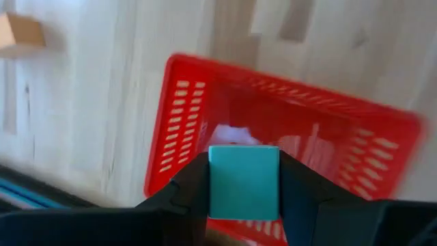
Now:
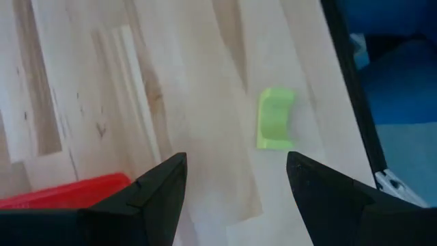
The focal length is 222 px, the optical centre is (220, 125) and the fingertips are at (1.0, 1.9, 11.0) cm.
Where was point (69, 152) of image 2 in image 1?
[308, 47]
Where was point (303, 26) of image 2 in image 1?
out of view
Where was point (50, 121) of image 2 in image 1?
[305, 6]
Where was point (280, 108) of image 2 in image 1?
out of view
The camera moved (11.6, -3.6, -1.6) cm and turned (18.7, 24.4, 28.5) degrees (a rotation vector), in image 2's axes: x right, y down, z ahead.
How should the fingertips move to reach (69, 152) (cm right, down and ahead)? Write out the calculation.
Match in image 1: (308, 47)
Lens distortion: small
With the camera's turn undone = (308, 47) rotated by (-18.7, -24.4, -28.5) degrees = (184, 116)
Disparity in x = 184 - 69 = 115 px
Pixels from centre = 184 - 220 = -36 px
Depth = (focal length × move right - pixels from centre × move ahead) / disparity = (222 × 11.6 - (-36) × (-1.6)) / 115 = (2575.2 - 57.6) / 115 = 2517.6 / 115 = 21.9 cm
Right of the camera ≈ -15.1 cm
Down from the camera ≈ 2.7 cm
Offset = (right, down, depth) - fingertips = (-15.1, 2.7, 21.9) - (1.0, 1.9, 11.0) = (-16.1, 0.8, 10.9) cm
Between the fingers? no
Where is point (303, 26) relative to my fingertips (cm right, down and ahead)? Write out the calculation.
Match in image 1: out of view, so can't triangulate
Estimated depth ≈ 26.5 cm
Right of the camera ≈ 10.1 cm
Down from the camera ≈ -11.9 cm
Offset = (right, down, depth) - fingertips = (10.1, -11.9, 26.5) - (1.0, 1.9, 11.0) = (9.1, -13.8, 15.5) cm
Between the fingers? no
